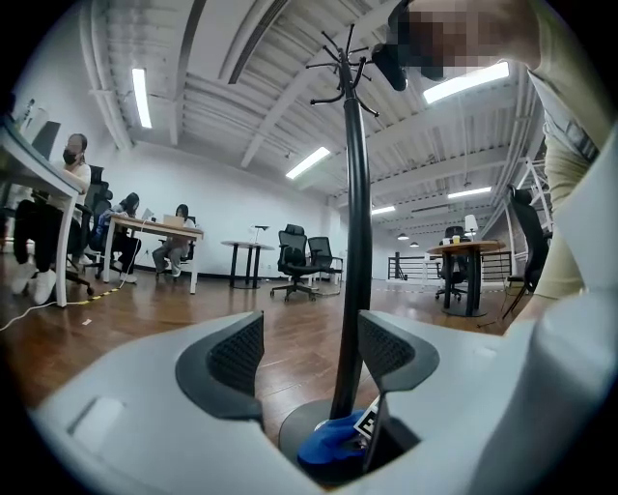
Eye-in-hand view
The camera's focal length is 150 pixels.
[request] I need to know: is the spot at pixel (222, 253) over 6 feet from the camera?
[reply] yes
[request] If I'm looking through this camera, how far away is the spot at pixel (311, 223)?
[reply] about 14.5 feet
[request] Tell me which of the spot at pixel (276, 312) and the spot at pixel (386, 150) is more distant from the lens.
[reply] the spot at pixel (386, 150)
[request] Compute the depth of the spot at pixel (392, 251) in camera coordinates.
[reply] about 16.9 feet
[request] Find the distance between the spot at pixel (386, 150) and the spot at pixel (297, 210).
[reply] about 8.8 feet
[request] How far from the camera would you say the spot at pixel (297, 210) is?
[reply] about 13.4 feet
